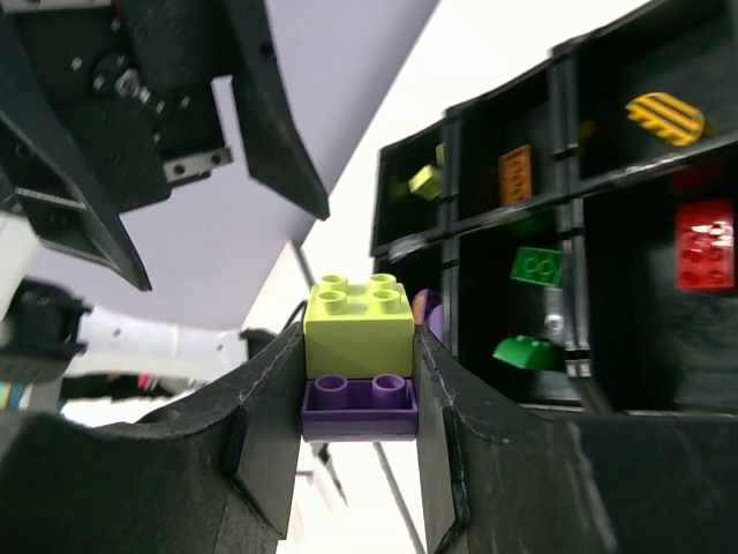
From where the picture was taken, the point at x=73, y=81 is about 19 cm away.
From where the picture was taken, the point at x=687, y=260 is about 32 cm away.
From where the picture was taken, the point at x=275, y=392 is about 10 cm away.
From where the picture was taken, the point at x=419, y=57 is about 67 cm away.
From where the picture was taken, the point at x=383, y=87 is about 76 cm away.
